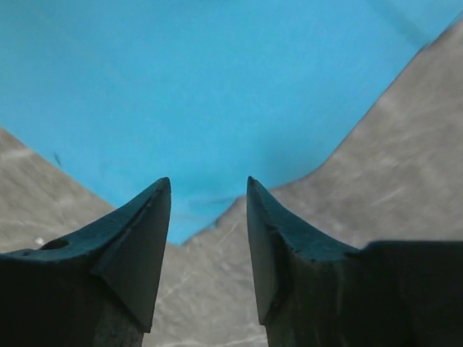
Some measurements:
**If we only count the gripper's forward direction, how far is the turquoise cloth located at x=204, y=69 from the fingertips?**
12.2cm along the approach axis.

